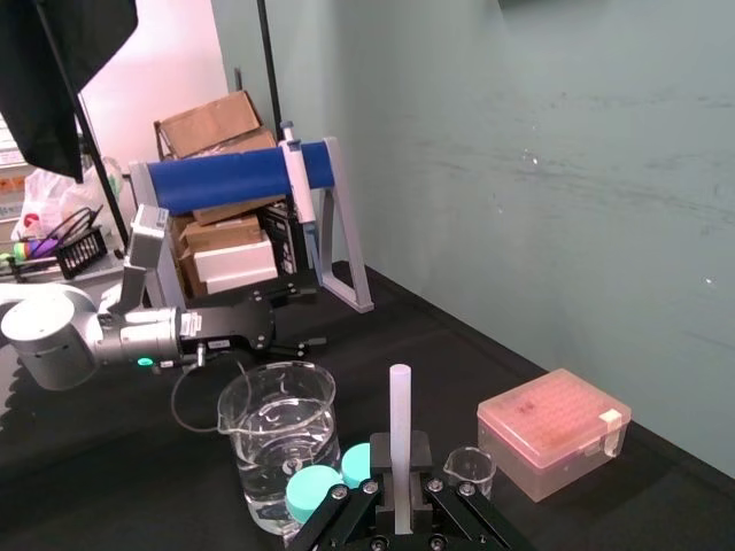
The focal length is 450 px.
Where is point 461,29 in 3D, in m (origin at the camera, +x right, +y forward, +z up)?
(0.179, 0.901, 0.509)

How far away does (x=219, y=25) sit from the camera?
2.309m

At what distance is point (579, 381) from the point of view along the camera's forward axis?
1.494ft

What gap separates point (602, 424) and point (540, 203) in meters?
0.538

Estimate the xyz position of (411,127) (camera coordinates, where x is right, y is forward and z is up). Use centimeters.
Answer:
(10.0, 113.3, 38.9)

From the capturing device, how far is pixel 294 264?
5.867ft

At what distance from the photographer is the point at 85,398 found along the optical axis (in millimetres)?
577

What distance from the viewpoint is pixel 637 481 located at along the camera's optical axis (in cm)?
40.2

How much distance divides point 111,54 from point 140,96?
1379 millimetres

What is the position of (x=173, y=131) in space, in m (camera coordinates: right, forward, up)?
(-0.744, 1.689, 0.570)

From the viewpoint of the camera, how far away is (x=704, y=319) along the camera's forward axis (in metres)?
0.649

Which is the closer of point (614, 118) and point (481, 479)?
point (481, 479)

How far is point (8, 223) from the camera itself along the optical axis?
5.122ft

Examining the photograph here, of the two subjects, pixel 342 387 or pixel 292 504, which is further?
pixel 342 387

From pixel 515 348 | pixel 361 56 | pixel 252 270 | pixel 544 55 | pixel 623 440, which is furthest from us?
pixel 252 270

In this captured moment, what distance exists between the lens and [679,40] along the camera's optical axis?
0.585 meters

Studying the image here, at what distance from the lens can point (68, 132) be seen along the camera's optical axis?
1115 mm

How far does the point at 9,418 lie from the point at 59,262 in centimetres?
71.6

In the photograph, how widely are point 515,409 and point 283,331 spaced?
0.396m

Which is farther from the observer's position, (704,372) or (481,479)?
(704,372)

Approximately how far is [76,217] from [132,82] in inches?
53.07

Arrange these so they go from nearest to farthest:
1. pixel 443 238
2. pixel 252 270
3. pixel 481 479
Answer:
pixel 481 479 < pixel 443 238 < pixel 252 270

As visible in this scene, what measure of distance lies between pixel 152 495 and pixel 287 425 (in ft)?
0.550
